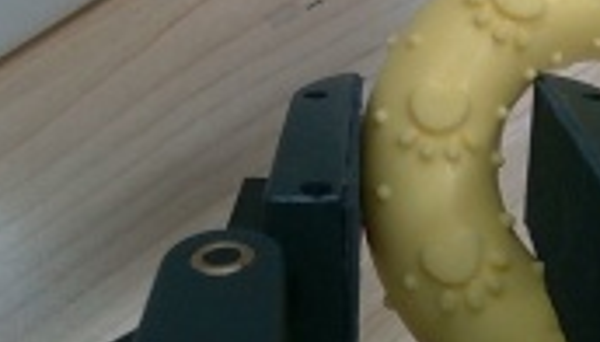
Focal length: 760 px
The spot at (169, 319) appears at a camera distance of 2.6 inches.
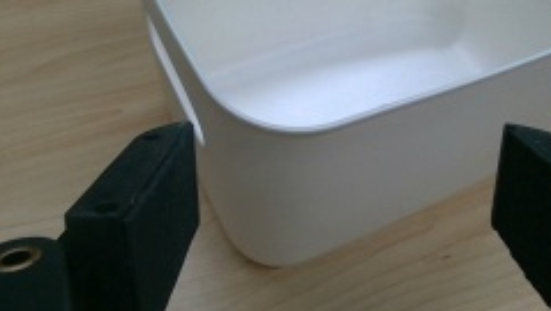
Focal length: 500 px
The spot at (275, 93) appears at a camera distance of 14.4 inches.
